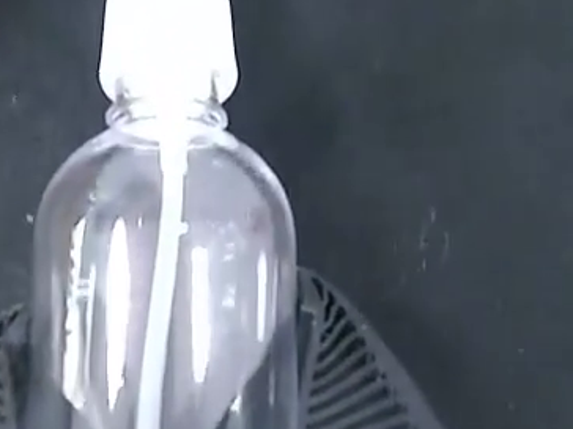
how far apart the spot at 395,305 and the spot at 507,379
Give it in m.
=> Somewhere around 0.027 metres.
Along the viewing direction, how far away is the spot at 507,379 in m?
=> 0.156 metres, roughly.
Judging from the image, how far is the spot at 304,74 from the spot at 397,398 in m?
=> 0.084 metres
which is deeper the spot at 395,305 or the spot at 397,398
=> I'd go with the spot at 395,305.
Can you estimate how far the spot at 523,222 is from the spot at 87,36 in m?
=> Around 0.103 metres, point to point.
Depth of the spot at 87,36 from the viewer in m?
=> Approximately 0.153 metres.
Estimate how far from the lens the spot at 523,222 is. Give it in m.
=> The depth is 0.164 metres.
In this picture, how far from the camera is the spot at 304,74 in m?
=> Its depth is about 0.161 metres.
